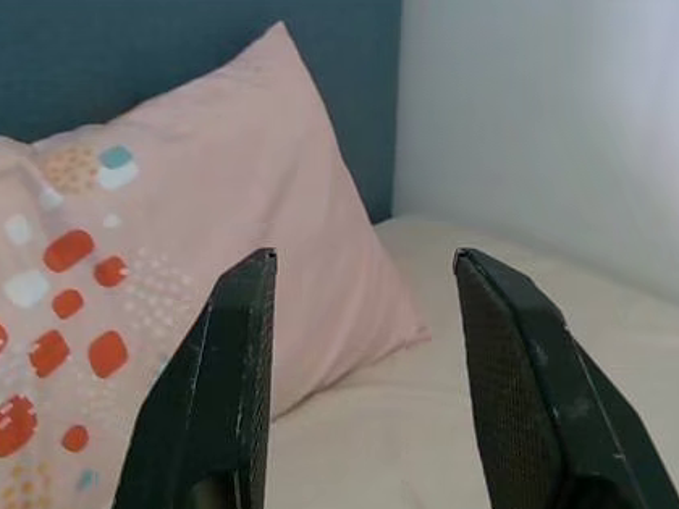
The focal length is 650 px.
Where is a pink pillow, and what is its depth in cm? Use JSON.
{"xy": [235, 149], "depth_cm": 60.9}
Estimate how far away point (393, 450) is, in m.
0.611
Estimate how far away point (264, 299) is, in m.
0.091
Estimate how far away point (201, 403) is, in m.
0.074
